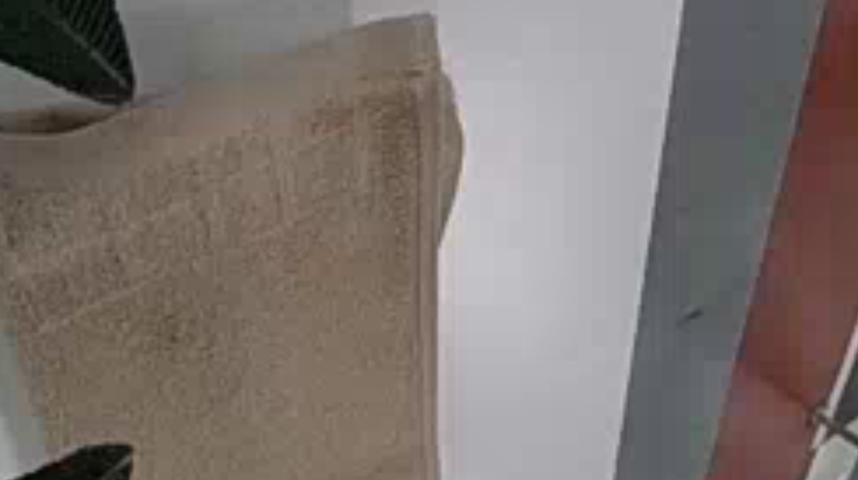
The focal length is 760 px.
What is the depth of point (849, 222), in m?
2.546
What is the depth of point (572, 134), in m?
0.354
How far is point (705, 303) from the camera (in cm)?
224.2
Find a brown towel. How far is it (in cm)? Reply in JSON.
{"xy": [215, 218], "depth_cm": 26.2}
